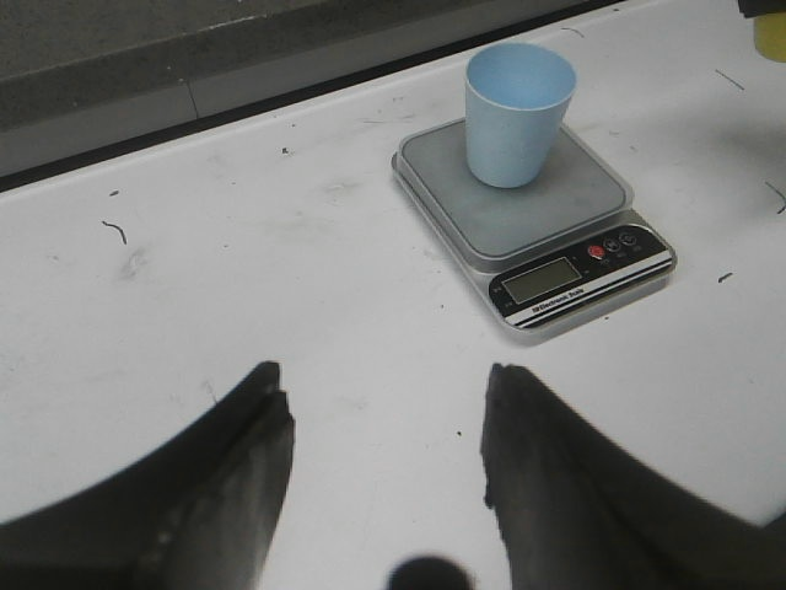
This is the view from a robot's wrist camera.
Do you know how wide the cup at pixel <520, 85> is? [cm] The width of the cup at pixel <520, 85> is 6.4 centimetres.
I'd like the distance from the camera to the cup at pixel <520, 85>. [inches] From the lens, the cup at pixel <520, 85> is about 17.4 inches away.
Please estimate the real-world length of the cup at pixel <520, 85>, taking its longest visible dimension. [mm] The length of the cup at pixel <520, 85> is about 99 millimetres.
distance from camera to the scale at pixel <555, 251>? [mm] The z-distance from the camera to the scale at pixel <555, 251> is 437 millimetres.
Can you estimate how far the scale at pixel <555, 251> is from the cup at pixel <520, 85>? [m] The estimated distance from the scale at pixel <555, 251> to the cup at pixel <520, 85> is 0.124 metres.
